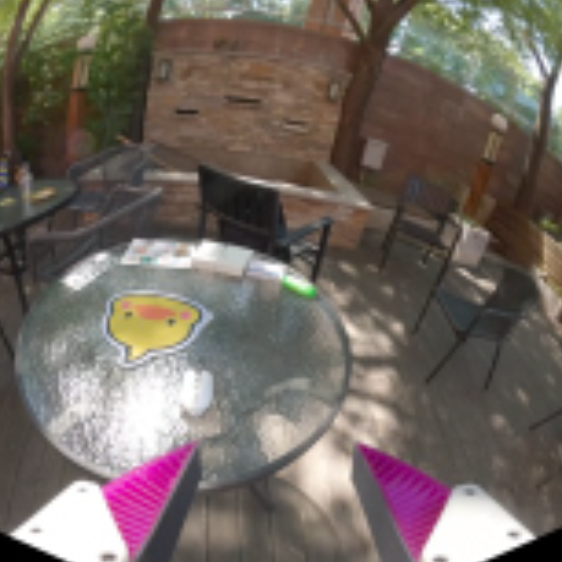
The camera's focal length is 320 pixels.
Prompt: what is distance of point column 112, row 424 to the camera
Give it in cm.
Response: 44.3

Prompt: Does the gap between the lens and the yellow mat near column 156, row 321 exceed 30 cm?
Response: yes

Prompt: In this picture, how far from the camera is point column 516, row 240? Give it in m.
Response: 4.335

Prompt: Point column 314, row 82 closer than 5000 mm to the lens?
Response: yes

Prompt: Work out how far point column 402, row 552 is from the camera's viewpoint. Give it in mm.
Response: 62

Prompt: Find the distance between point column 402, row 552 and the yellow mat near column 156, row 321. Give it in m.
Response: 0.691

